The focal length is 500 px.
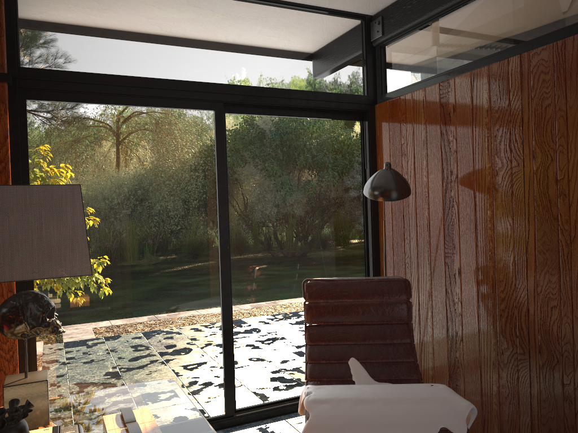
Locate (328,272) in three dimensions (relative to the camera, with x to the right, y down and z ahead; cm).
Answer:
(26, 37, 332)

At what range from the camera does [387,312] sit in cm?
268

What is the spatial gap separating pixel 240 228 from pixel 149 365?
93 centimetres

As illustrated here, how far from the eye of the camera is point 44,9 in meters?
2.55

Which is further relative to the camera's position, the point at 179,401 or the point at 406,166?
the point at 406,166

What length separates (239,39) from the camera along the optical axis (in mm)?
3007

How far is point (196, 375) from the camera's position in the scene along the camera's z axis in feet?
9.46

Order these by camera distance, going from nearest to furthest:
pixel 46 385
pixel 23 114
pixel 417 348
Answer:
pixel 46 385 < pixel 23 114 < pixel 417 348

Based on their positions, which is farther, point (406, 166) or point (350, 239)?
point (350, 239)

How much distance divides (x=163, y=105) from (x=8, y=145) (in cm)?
81

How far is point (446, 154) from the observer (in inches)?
111

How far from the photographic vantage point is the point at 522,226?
238cm

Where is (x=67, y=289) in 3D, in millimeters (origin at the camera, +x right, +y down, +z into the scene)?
(-1147, 378, 2591)

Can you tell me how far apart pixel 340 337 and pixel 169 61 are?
180 centimetres

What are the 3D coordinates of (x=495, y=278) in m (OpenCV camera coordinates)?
(1.05, 0.31, 2.54)

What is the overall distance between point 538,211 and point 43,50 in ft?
8.36

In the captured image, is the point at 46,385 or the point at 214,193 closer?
the point at 46,385

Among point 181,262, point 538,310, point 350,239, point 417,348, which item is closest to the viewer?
point 538,310

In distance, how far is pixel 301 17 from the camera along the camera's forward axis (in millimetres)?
3193

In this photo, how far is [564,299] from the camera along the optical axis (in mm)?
2204

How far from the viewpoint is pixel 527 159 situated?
92.5 inches

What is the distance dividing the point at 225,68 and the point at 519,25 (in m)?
1.59

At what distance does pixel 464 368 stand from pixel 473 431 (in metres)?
0.33
